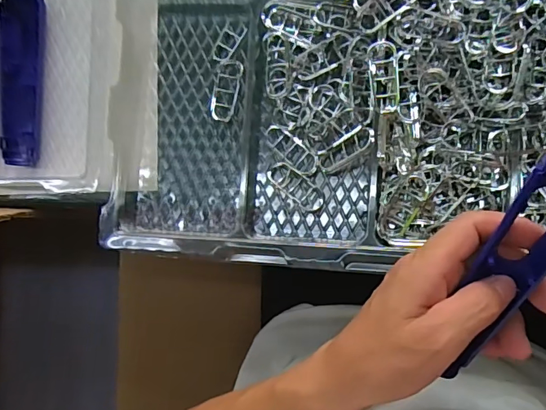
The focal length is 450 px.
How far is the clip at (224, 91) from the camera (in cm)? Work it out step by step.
Edges: (231, 60), (221, 123)
Physical span ~ 5.4 cm
Span in the image = sqrt((231 - 221)**2 + (123 - 60)**2) = 64 px
Depth = focal length * physical span / span in the image = 450 * 5.4 / 64 = 38.0 cm
